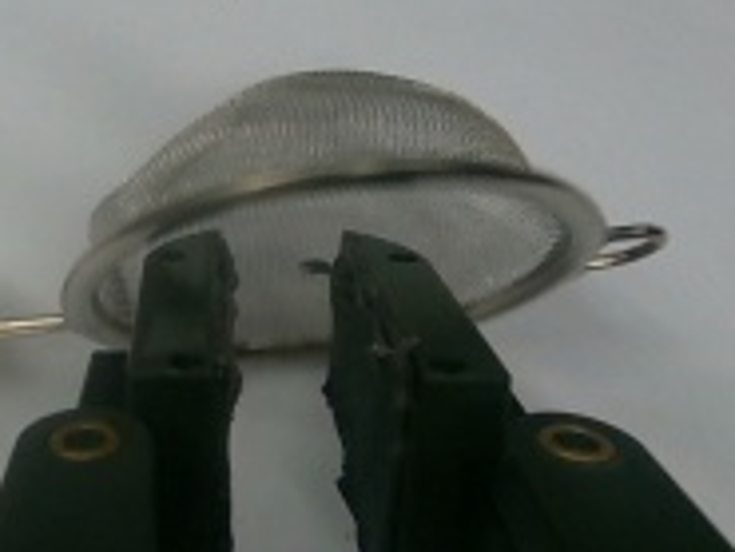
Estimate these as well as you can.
Please tell me the depth of pixel [669, 85] as seen from the camera. Roughly is fine.
~0.19 m.
Can you tell how far pixel [81, 204] is from the camera? Roughly is fine.
~0.15 m.
Tell me the distance between the camera and pixel [526, 65]. Roughly is fine.
~0.18 m.
From the camera, how far is pixel [601, 279]? Roughly is fine.
~0.17 m.
Is pixel [673, 303] nearer to the point the photo was taken from than pixel [25, 375]?
No.
Estimate how far from the lens pixel [252, 438] is. Roughly is fine.
~0.14 m.
what is distance between pixel [252, 438] and pixel [601, 279]
Roughly is fine.
~0.07 m.
Straight-line distance, pixel [669, 85] to pixel [25, 375]? Roughly is fine.
~0.14 m.
